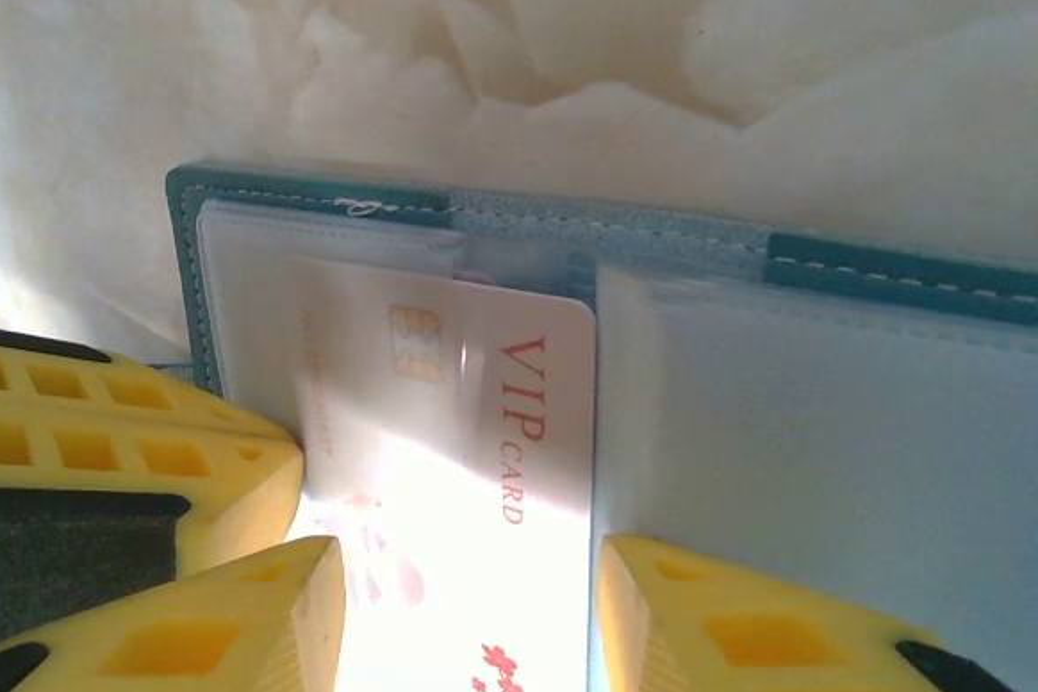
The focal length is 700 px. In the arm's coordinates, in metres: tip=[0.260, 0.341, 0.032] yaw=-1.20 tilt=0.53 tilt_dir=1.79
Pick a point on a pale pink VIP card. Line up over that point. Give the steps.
Pale pink VIP card: at (444, 393)
Going straight down, the gripper lands at: (521, 506)
Error right in the image: about -0.013 m
Error up in the image: about 0.016 m
Image right, in the arm's axes = (cos(yaw), sin(yaw)) = (cos(-1.20), sin(-1.20)) = (0.362, -0.932)
Image up, in the arm's axes = (-sin(yaw), cos(yaw)) = (0.932, 0.362)
Move = error right * image right + error up * image up = -0.013 * (0.362, -0.932) + 0.016 * (0.932, 0.362) = (0.010, 0.018) m
Target = tip + move = (0.260, 0.341) + (0.010, 0.018) = (0.270, 0.359) m
Length of the move = sqrt(0.010^2 + 0.018^2) = 0.021 m
Already lined up (within 0.02 m)? 0.021 >= 0.02, so no
